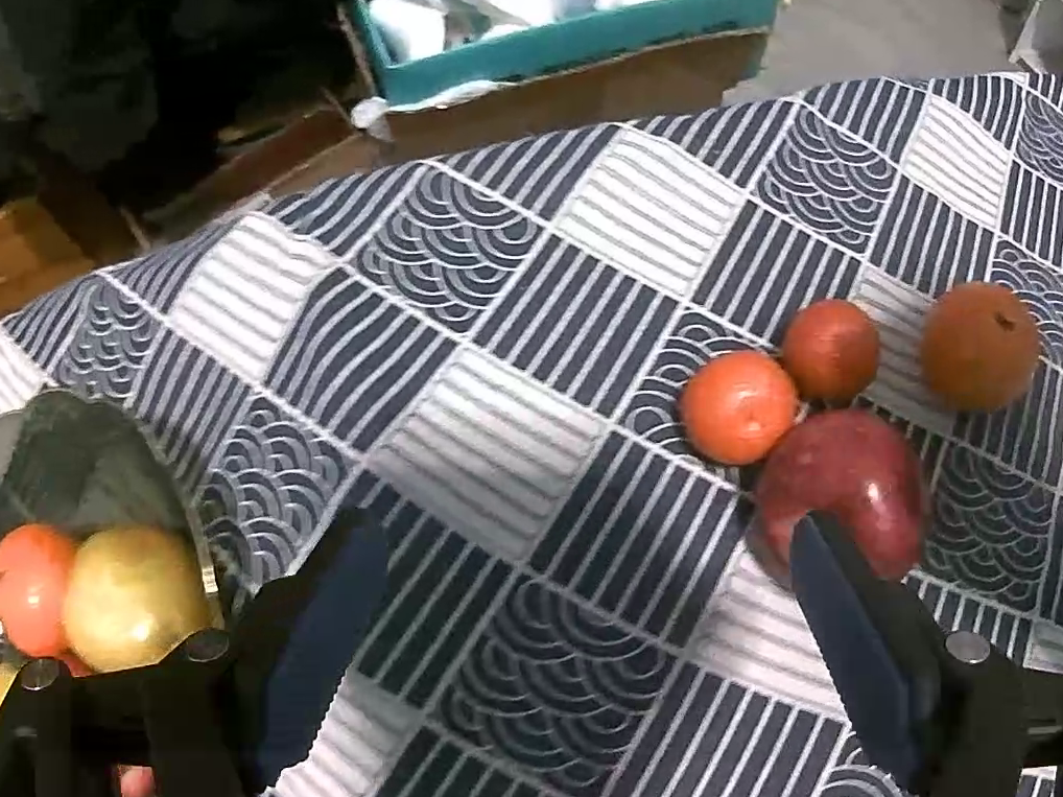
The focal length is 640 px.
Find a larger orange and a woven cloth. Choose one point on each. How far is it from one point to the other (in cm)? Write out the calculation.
Larger orange: at (736, 411), depth ≈ 24.1 cm
Woven cloth: at (586, 764), depth ≈ 20.0 cm
Difference across the image ≈ 14.1 cm
Depth difference = 24.1 - 20.0 = 4.1 cm
Distance = √(difference across the image² + depth difference²) = √(14.1² + 4.1²) = 14.7 cm
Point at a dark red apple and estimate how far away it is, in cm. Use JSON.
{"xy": [847, 462], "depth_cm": 20.7}
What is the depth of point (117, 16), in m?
0.364
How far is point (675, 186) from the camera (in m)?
0.321
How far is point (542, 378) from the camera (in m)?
0.281
